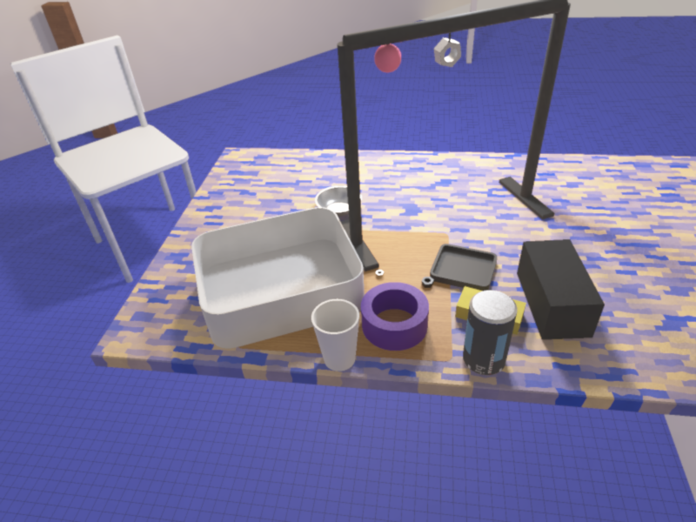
- What's the distance between the ball @ (387, 58) and the box @ (558, 290) in meters? Format: JSON
- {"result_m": 0.449}
- How much further from the lens than the ball @ (387, 58) is the spot at pixel (224, 266) in meters? Format: JSON
- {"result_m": 0.207}
- In terms of distance to the camera, which is greater: the tray @ (464, 267) or the box @ (558, 290)? Format: JSON
- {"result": "tray"}
